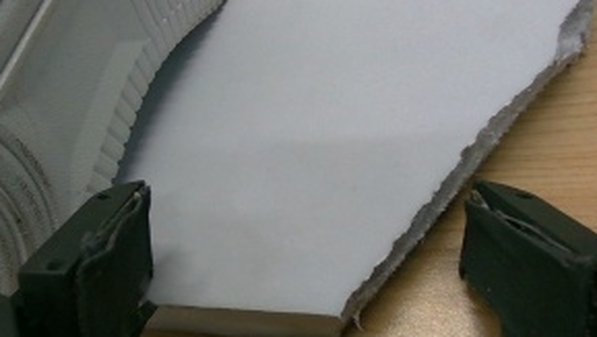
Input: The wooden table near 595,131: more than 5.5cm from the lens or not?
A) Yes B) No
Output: A
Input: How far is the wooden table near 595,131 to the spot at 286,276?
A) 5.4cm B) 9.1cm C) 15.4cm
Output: B
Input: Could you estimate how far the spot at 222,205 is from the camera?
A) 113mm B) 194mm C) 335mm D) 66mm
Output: A
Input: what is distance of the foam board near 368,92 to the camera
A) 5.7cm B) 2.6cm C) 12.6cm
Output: C
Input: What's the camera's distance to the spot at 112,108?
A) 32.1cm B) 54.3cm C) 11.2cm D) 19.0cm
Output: C
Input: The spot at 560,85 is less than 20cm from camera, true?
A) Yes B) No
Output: A
